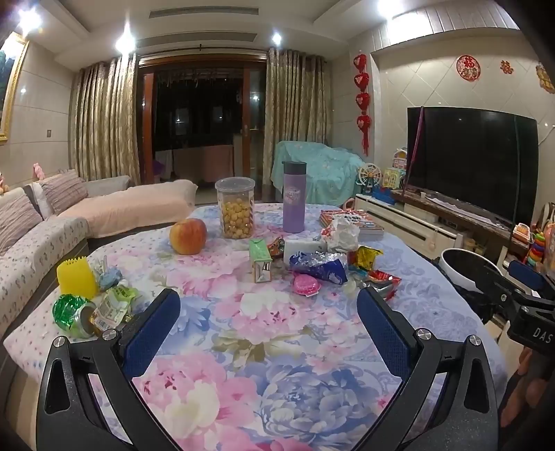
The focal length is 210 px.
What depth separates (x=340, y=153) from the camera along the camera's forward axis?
220.3 centimetres

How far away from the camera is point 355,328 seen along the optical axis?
0.862 ft

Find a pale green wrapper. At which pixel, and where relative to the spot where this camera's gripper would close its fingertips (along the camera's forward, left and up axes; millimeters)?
(114, 305), offset (126, 236, -85)

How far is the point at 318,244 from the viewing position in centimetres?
39.9

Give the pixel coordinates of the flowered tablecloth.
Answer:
(278, 347)

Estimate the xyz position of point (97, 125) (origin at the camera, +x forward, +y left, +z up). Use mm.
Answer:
(1815, 2114, 1293)

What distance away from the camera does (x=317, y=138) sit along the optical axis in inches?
110.27

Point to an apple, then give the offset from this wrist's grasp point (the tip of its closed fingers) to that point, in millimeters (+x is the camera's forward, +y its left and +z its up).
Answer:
(188,236), offset (322, 173, 18)

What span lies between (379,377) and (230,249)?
16.09 inches

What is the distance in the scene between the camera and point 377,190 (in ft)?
6.003

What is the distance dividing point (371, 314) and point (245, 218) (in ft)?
1.574

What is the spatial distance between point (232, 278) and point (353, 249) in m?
0.238

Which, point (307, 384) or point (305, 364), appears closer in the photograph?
point (307, 384)

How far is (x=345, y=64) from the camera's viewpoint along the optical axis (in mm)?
2110

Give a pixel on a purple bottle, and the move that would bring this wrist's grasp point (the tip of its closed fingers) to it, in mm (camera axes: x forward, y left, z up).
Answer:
[293,198], offset (434, -71, 116)

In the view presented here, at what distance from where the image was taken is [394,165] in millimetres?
1806

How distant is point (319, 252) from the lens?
0.384m

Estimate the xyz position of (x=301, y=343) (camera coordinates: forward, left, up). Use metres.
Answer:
(0.246, -0.045, -0.148)

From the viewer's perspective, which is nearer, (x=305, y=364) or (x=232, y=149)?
(x=305, y=364)

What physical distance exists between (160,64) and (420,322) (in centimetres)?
326.1

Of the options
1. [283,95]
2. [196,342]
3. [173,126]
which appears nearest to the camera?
[196,342]
